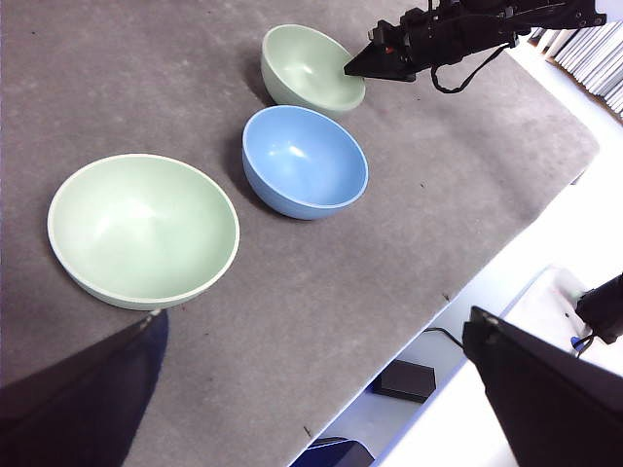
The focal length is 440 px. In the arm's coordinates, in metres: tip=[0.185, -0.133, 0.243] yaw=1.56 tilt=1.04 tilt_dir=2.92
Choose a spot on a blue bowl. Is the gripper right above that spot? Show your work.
Blue bowl: at (306, 165)
Going straight down, the gripper lands at: (201, 466)
Offset right in the picture ≈ 0.069 m
Offset up in the picture ≈ 0.316 m
Picture right, in the arm's axes = (cos(yaw), sin(yaw)) = (cos(1.56), sin(1.56)) = (0.011, 1.000)
Picture up, in the arm's axes = (-sin(yaw), cos(yaw)) = (-1.000, 0.011)
Move = offset right * picture right + offset up * picture up = 0.069 * (0.011, 1.000) + 0.316 * (-1.000, 0.011) = (-0.315, 0.072) m
New position = tip + move = (0.185, -0.133) + (-0.315, 0.072) = (-0.130, -0.061) m
Length of the move = sqrt((-0.315)^2 + 0.072^2) = 0.323 m
Lined up (within 0.02 m)? 0.323 >= 0.02, so no
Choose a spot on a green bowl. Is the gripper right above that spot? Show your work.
Green bowl: at (143, 231)
Going straight down, the gripper lands at: (201, 466)
Offset right in the picture ≈ -0.081 m
Offset up in the picture ≈ 0.178 m
Picture right, in the arm's axes = (cos(yaw), sin(yaw)) = (cos(1.56), sin(1.56)) = (0.011, 1.000)
Picture up, in the arm's axes = (-sin(yaw), cos(yaw)) = (-1.000, 0.011)
Move = offset right * picture right + offset up * picture up = -0.081 * (0.011, 1.000) + 0.178 * (-1.000, 0.011) = (-0.179, -0.079) m
New position = tip + move = (0.185, -0.133) + (-0.179, -0.079) = (0.006, -0.212) m
Length of the move = sqrt((-0.179)^2 + (-0.079)^2) = 0.196 m
Lined up (within 0.02 m)? 0.196 >= 0.02, so no
